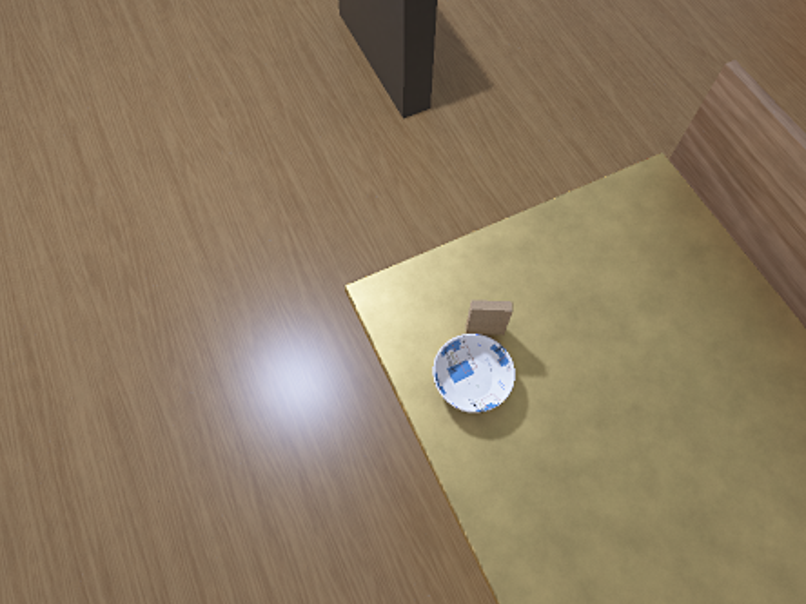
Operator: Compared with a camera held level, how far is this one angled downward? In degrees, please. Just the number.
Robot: 65
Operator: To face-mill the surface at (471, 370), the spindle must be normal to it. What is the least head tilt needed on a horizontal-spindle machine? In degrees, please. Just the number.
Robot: 90
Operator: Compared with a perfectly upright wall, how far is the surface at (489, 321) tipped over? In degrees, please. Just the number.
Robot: 0
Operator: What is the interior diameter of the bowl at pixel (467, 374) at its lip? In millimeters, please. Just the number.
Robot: 117
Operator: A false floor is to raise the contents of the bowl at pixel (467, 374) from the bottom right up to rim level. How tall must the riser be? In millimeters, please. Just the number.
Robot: 35
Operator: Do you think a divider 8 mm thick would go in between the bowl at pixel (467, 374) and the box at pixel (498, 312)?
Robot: yep
